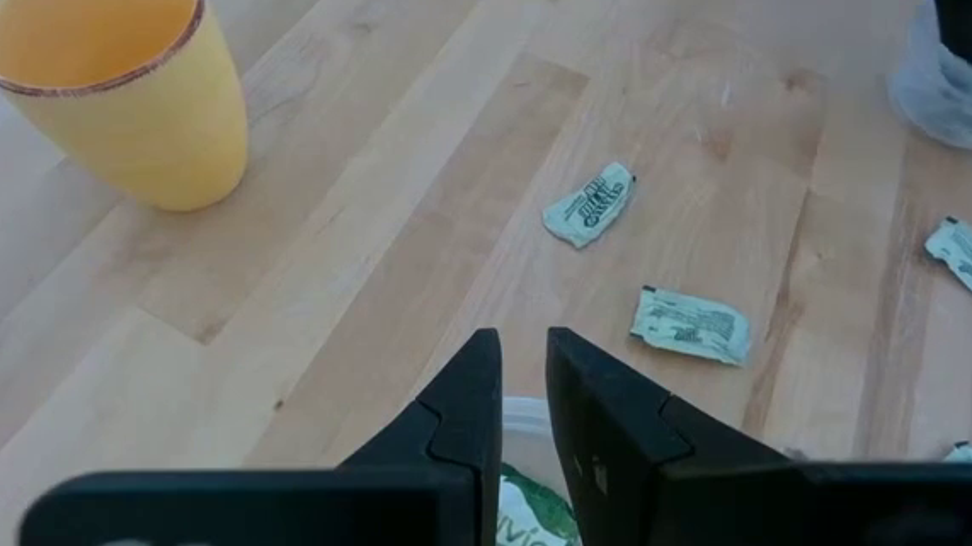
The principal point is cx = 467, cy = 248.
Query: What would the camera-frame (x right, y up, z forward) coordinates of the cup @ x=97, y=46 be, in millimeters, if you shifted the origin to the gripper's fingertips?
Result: [-176, 110, 135]
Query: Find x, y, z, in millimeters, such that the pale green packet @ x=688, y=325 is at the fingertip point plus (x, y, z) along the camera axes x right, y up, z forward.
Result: [95, -17, 152]
